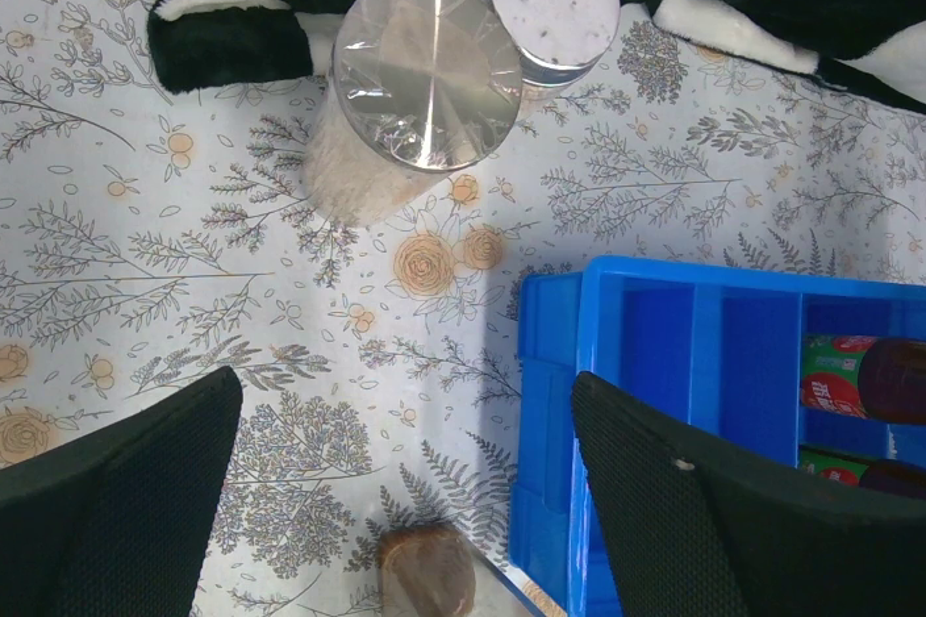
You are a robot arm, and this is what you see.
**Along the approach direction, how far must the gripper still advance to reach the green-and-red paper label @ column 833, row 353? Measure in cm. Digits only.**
12.4

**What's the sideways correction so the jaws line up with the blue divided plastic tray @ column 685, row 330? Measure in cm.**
right 16.4

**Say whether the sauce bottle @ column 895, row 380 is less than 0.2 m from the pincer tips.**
no

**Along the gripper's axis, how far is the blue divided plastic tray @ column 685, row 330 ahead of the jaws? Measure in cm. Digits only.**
12.5

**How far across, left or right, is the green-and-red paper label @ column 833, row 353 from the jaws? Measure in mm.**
right 266

